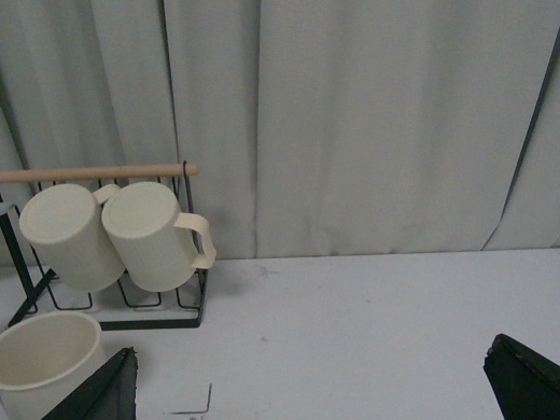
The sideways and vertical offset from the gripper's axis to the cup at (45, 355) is 212mm to the left and 217mm down.
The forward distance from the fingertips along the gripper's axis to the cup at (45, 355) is 225mm.
